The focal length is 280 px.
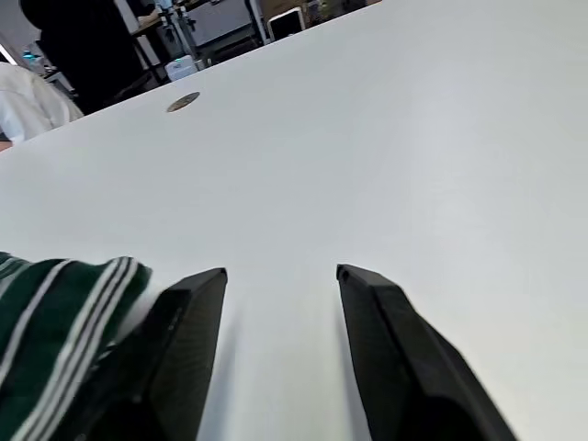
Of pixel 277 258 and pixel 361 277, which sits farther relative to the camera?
pixel 277 258

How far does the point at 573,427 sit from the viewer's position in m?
0.08

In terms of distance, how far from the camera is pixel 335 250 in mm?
148

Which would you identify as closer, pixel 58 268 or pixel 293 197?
pixel 58 268

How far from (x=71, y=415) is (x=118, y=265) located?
0.353 feet

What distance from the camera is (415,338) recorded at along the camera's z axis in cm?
6.1

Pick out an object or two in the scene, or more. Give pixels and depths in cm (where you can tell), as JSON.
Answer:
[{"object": "disc", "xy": [185, 102], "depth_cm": 42.5}, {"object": "shirt", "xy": [55, 302]}]

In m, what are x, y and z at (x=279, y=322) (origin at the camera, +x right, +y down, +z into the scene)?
(-0.005, 0.037, 0.126)

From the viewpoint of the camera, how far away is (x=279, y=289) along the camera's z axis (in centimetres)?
13.9

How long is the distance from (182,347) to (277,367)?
0.06 meters

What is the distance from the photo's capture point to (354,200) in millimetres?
170

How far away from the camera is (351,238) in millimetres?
151

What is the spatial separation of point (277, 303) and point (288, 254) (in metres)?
0.03

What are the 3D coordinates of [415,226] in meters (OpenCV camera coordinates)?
(0.063, -0.007, 0.143)

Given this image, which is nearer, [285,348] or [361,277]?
[361,277]

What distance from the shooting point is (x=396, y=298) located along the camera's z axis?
7.2 cm

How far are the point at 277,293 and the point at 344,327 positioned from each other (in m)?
0.04

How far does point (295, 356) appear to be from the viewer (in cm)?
11.4
